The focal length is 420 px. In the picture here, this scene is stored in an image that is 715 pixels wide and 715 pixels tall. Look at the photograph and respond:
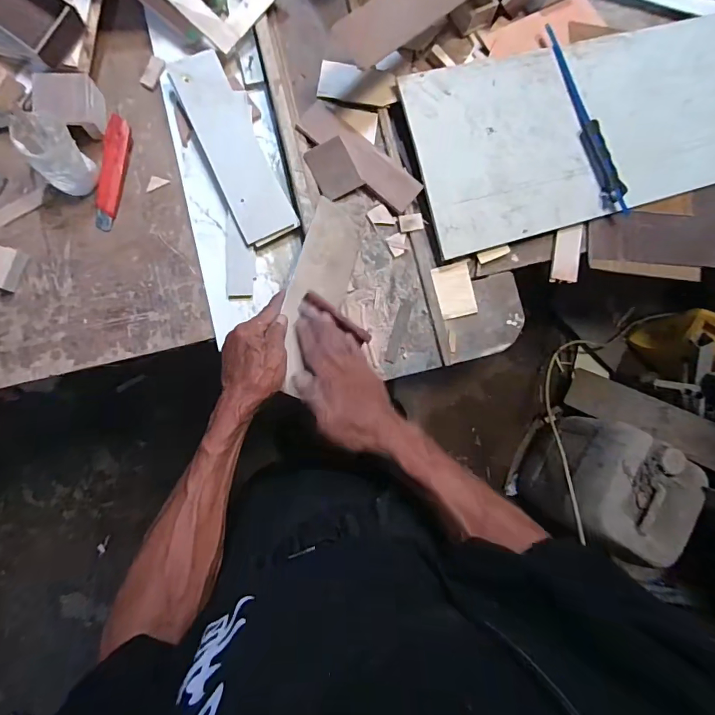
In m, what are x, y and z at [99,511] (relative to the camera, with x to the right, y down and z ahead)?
(-0.726, 0.427, 1.199)

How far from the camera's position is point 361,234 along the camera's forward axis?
570 mm

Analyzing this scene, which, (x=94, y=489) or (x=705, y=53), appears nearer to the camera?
(x=705, y=53)

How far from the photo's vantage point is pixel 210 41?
52.0cm

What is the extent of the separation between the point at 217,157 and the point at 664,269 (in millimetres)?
670

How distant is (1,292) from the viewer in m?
0.511

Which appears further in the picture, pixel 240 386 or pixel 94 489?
pixel 94 489

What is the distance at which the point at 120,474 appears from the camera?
1.190 meters

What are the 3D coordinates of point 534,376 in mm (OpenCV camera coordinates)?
(557, 55, 1374)

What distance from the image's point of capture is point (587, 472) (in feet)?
3.629

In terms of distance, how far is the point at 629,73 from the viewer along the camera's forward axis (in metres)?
0.616

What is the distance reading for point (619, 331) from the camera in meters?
1.402

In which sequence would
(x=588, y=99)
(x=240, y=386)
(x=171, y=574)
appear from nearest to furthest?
(x=171, y=574)
(x=240, y=386)
(x=588, y=99)

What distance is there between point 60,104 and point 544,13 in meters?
0.687

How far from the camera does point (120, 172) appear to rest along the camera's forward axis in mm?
531

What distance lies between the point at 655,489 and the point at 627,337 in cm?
53.8

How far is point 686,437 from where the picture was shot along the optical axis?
50.19 inches

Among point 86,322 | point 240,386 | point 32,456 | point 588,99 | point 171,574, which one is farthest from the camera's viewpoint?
point 32,456

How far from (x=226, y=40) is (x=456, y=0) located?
31.4 cm

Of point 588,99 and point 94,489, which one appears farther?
point 94,489

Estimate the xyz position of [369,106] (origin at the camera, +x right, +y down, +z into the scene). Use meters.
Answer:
(0.015, -0.352, 0.570)

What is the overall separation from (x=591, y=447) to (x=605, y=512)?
0.154 m

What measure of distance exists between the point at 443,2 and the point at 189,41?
348 millimetres
